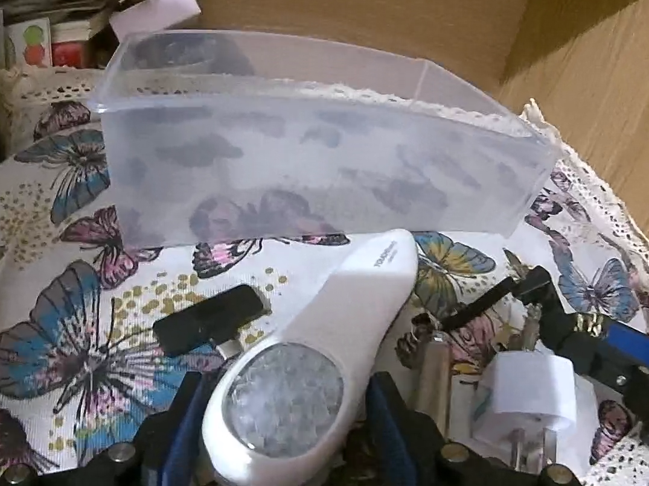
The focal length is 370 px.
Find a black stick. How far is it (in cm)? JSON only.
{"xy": [207, 321], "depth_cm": 14.2}
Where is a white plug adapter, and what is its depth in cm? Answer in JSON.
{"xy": [527, 393], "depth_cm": 10.9}
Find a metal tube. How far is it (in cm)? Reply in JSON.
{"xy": [431, 375], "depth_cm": 12.6}
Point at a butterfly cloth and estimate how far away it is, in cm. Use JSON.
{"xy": [59, 321], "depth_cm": 12.8}
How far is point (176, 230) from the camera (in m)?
0.16
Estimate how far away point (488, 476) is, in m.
0.06
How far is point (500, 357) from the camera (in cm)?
12.6
